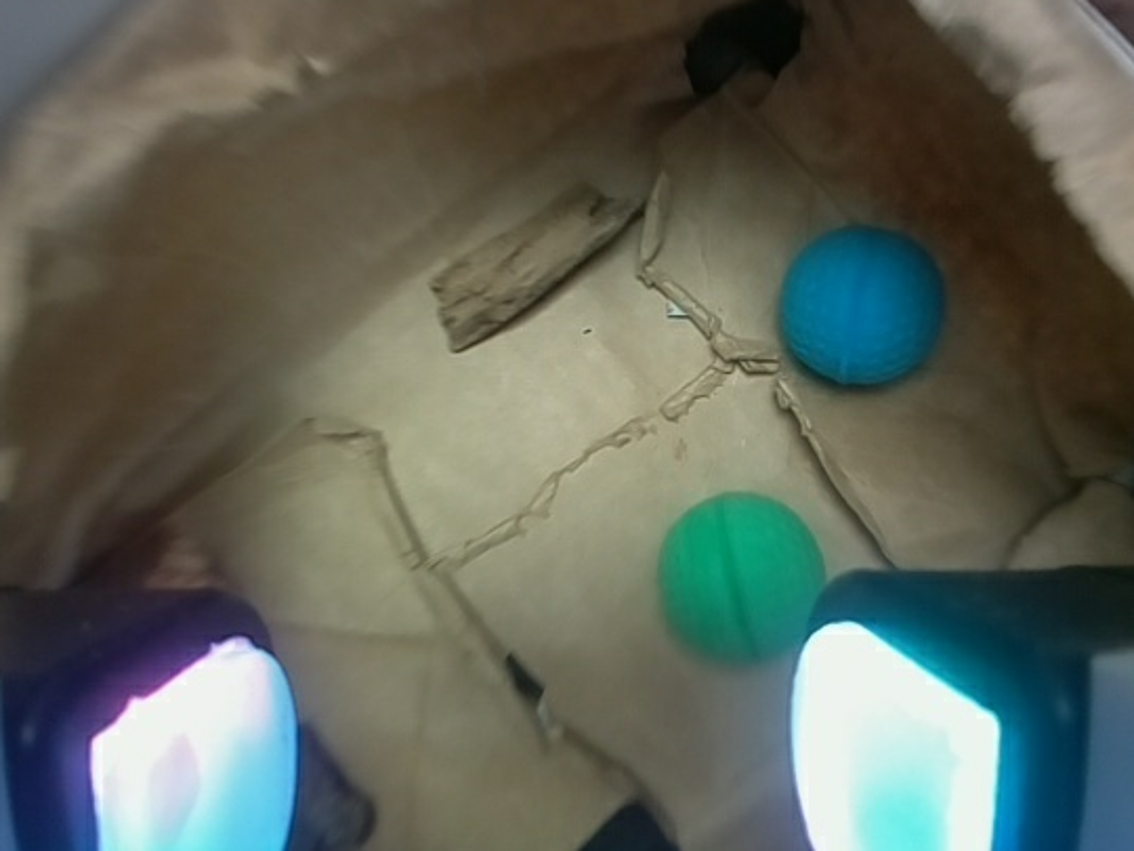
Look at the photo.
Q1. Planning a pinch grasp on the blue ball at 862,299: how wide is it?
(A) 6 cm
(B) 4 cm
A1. (B)

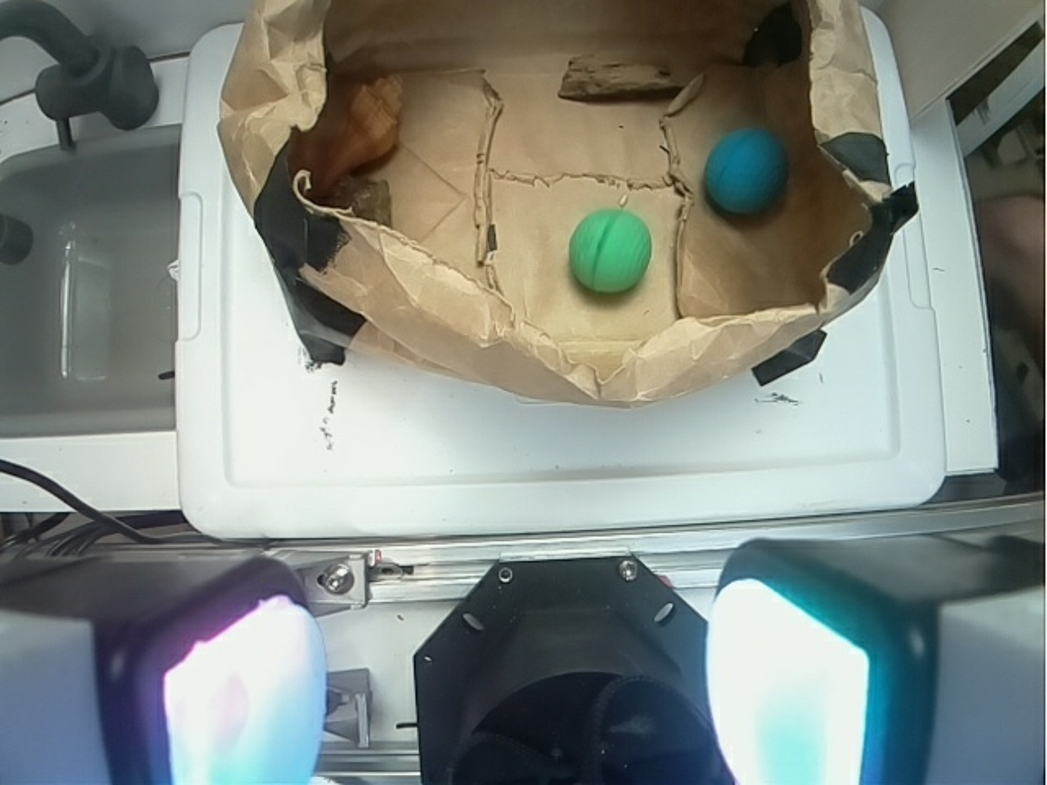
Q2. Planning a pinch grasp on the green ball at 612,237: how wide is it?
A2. 4 cm

